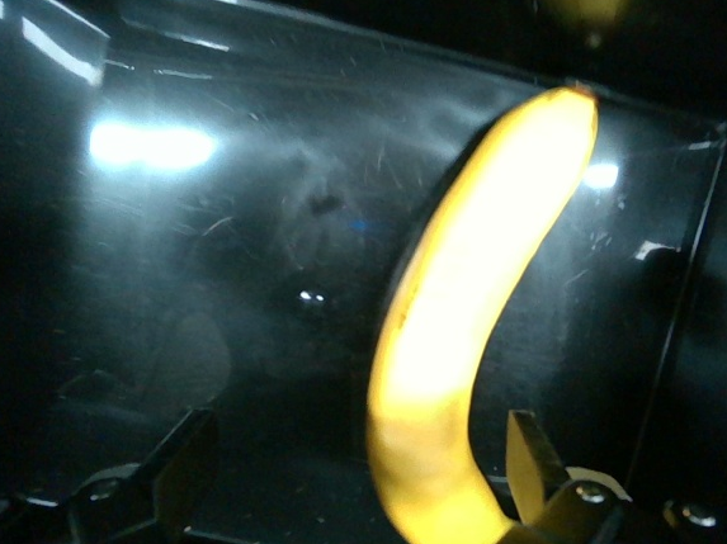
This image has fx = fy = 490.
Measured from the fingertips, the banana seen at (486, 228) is 0.08 m away.
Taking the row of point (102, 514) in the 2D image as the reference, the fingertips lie above it.
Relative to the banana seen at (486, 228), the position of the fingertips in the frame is lower.
